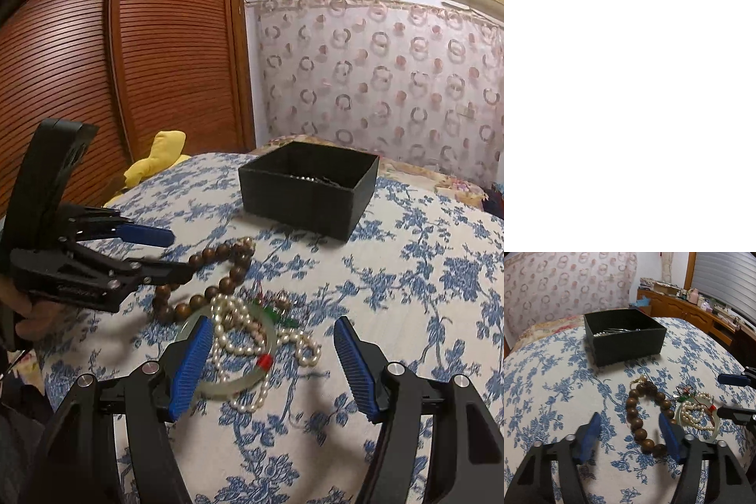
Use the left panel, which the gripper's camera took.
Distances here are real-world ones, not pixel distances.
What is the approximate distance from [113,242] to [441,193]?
1.23m

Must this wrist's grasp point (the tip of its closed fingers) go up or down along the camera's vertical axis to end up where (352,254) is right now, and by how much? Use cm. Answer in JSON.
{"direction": "up", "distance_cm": 4.0}

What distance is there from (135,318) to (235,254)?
0.349 ft

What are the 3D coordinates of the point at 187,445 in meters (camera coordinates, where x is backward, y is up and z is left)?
(-0.102, -0.112, 0.041)

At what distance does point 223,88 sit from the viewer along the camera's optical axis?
107.6 centimetres

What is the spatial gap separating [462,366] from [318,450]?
0.12m

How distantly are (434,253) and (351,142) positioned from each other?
2015 mm

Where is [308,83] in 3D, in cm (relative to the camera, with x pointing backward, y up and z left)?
(-167.5, 149.5, -45.9)

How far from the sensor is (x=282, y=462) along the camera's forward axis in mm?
91

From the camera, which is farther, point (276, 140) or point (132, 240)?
point (276, 140)

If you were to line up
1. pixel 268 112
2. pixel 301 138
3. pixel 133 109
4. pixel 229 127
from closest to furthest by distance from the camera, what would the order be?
1. pixel 133 109
2. pixel 229 127
3. pixel 301 138
4. pixel 268 112

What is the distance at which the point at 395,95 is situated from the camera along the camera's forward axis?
1.34 metres

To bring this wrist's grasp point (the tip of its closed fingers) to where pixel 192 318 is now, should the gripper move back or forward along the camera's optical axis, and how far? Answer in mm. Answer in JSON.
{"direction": "forward", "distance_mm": 40}

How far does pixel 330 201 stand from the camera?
0.668ft

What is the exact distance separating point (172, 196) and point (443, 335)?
1.258ft

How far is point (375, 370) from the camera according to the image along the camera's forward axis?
0.07 metres

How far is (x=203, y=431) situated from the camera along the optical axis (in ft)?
0.36

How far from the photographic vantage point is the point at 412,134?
1453mm

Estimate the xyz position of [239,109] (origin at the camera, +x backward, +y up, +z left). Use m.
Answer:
(-1.241, 0.849, 0.089)

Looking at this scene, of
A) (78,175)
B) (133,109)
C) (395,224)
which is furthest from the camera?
(133,109)

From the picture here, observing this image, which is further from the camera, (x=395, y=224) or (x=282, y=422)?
(x=395, y=224)

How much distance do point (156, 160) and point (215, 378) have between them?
0.67 metres

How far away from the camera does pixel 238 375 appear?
13.7cm

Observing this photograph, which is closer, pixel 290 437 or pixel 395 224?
pixel 290 437

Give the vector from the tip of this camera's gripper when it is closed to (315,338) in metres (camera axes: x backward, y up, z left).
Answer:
(-0.023, -0.017, -0.030)

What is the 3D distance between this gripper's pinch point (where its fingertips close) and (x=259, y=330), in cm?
3.3

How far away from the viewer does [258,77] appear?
1847mm
